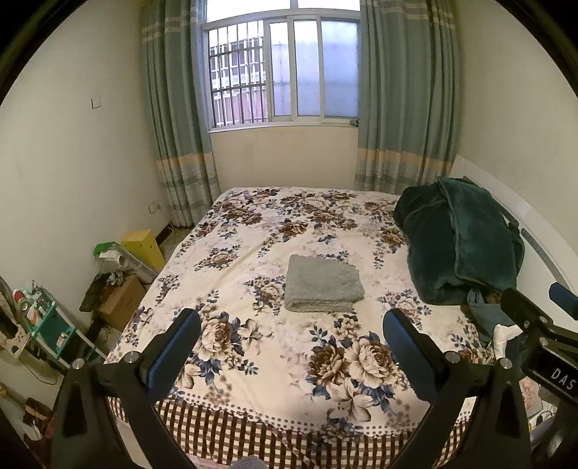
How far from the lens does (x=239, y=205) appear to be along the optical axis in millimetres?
1500

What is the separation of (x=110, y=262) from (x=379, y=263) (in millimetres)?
1686

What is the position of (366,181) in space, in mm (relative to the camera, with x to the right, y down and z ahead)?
(611, -505, 1710)

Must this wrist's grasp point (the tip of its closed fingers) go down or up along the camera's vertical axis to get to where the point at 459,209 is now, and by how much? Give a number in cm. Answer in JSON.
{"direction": "up", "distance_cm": 19.0}

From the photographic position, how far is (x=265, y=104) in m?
1.715

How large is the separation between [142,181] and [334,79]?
1939 millimetres

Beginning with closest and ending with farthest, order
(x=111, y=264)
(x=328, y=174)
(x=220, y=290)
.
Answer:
1. (x=220, y=290)
2. (x=111, y=264)
3. (x=328, y=174)

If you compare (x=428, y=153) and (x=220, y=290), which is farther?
(x=428, y=153)

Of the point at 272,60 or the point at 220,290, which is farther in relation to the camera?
the point at 272,60

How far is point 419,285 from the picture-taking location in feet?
2.714

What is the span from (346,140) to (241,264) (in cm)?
129.2

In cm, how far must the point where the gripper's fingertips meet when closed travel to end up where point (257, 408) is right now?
59.9

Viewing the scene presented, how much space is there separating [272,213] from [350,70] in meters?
1.387

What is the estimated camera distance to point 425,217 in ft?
3.072

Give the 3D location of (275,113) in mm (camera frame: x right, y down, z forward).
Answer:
(-162, -1167, 1745)

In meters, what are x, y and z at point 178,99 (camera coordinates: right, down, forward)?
(-0.974, -1.218, 1.401)

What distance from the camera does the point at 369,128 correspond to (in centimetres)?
146.5

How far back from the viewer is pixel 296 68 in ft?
4.704

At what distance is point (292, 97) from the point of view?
1589 millimetres

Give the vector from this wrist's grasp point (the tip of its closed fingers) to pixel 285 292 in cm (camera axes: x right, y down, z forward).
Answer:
(-2.6, 15.2, 69.0)

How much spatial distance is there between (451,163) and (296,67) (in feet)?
5.127

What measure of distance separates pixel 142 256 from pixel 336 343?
63.00 inches

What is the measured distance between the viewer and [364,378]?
1.920 ft

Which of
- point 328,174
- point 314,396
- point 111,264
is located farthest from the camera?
point 328,174

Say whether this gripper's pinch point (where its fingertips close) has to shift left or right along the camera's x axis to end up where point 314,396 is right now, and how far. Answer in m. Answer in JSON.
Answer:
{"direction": "right", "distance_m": 0.064}

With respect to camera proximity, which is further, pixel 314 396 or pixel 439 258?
pixel 439 258

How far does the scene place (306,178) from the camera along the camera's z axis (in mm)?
1864
